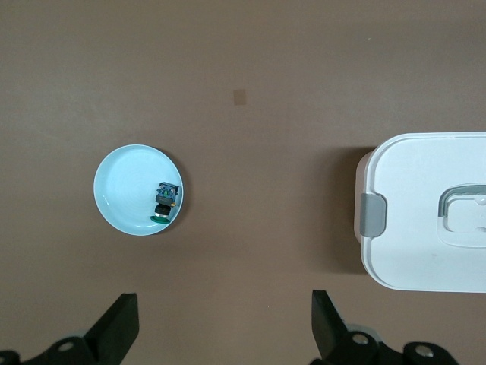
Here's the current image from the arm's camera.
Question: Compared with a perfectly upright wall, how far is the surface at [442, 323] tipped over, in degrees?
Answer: approx. 90°

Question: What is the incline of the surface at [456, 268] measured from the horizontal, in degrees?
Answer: approx. 1°

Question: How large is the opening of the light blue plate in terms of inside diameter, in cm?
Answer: approx. 17 cm

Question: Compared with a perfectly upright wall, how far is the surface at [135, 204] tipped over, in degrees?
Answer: approx. 89°

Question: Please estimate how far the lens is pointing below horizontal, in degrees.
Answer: approx. 82°

